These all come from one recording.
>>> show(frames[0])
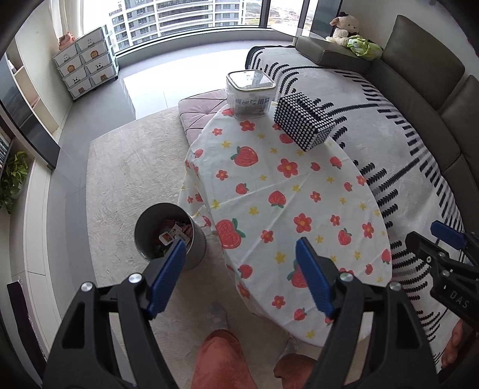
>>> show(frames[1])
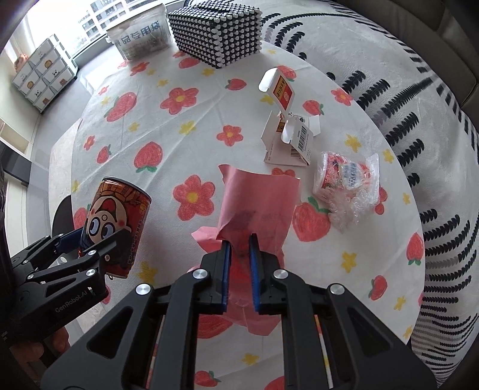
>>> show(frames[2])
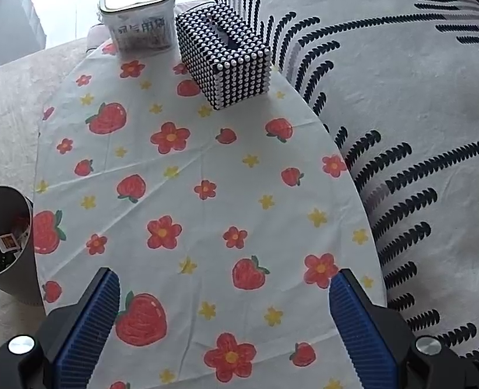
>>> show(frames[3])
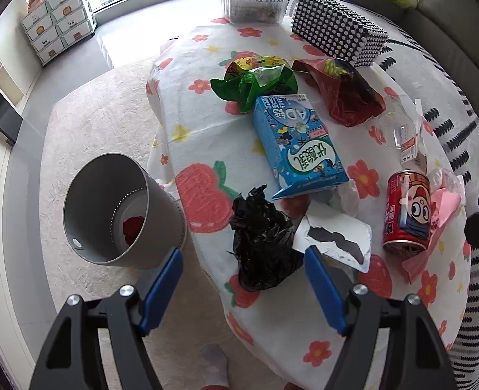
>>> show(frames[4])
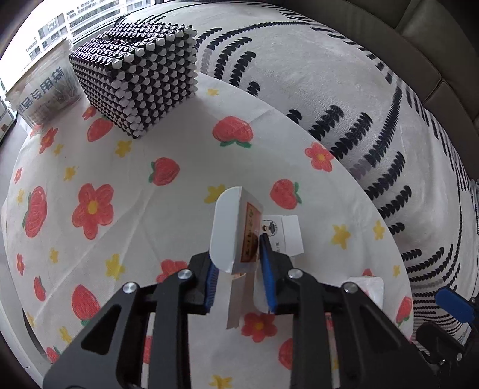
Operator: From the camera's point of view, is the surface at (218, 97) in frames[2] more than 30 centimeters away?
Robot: Yep
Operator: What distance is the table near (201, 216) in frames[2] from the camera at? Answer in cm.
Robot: 54.9
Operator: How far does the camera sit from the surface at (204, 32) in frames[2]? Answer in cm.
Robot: 59.6
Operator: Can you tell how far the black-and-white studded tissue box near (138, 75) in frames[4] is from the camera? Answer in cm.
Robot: 12.9
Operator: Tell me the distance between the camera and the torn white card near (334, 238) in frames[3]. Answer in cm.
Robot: 17.1
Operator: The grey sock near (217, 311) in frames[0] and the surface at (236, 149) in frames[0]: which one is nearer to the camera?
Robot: surface at (236, 149) in frames[0]
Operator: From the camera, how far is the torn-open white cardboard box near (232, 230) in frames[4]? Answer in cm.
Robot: 9.2
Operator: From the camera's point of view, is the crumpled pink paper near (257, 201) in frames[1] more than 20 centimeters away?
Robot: Nope
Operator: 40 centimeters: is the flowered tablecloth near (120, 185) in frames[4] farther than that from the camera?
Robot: Nope
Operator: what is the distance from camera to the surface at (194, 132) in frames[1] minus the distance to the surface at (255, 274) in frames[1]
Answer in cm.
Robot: 16.7
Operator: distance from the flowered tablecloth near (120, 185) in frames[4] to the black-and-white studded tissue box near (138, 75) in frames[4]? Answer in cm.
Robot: 11.9
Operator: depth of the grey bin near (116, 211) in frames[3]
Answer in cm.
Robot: 54.1
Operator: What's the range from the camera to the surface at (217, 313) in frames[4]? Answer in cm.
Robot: 14.2
